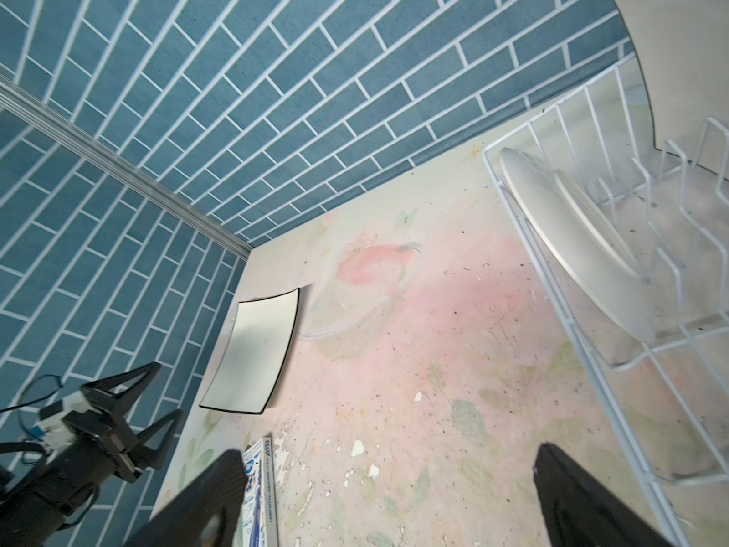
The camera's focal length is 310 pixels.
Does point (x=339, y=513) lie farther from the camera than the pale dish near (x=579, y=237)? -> yep
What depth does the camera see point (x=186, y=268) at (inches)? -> approx. 32.3 inches
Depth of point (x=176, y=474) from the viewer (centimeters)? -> approx. 60.9 centimeters
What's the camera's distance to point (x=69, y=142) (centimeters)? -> approx. 69.0 centimeters
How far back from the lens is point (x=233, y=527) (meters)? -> approx. 0.087 meters
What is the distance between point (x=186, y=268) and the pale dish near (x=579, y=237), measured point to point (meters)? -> approx. 0.862 meters
